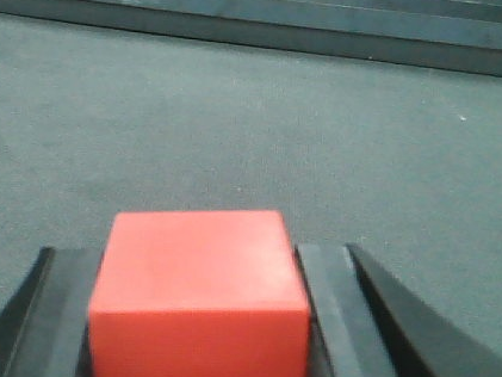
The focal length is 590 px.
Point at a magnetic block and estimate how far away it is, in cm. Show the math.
Location: (198, 308)
Endpoints: (90, 320), (308, 320)
Size in pixels = 308 - 90 = 218 px
Actual size ~ 3.4 cm
Depth = focal length * actual size / size in pixels = 590 * 3.4 / 218 = 9.2 cm
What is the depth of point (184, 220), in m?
0.117
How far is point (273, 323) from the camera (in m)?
0.091
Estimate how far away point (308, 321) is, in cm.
9.3
